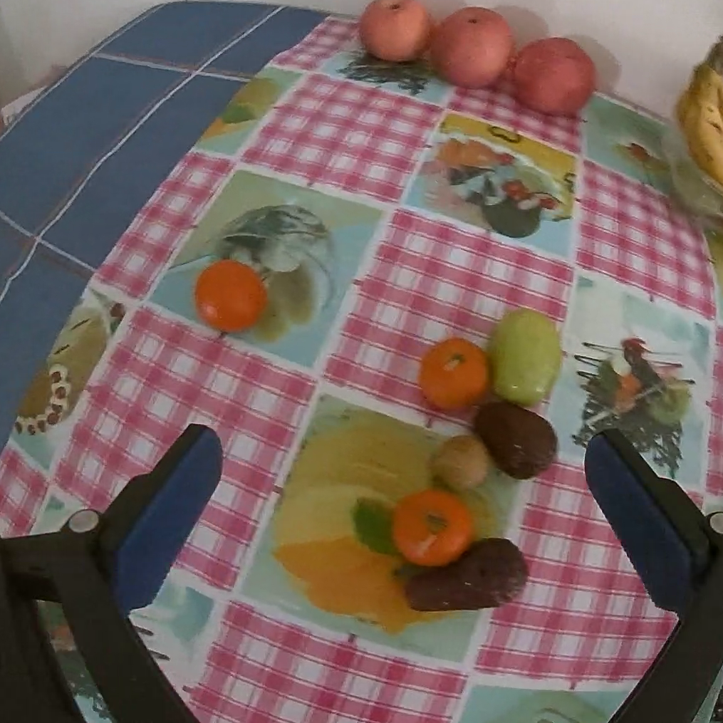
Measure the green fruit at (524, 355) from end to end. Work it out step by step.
True size ≈ 4.8 cm
Edges: (518, 309), (532, 404)
Size in pixels = √((532 - 518)² + (404 - 309)²) = 96 px
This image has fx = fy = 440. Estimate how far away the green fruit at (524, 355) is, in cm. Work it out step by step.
Depth = focal length × true size / size in pixels = 440 × 4.8 / 96 = 22.0 cm
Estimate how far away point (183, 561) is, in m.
0.17
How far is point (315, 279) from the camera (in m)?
0.25
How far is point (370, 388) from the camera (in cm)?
22.3
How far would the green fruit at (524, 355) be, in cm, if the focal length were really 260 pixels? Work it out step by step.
Depth = focal length × true size / size in pixels = 260 × 4.8 / 96 = 13.0 cm
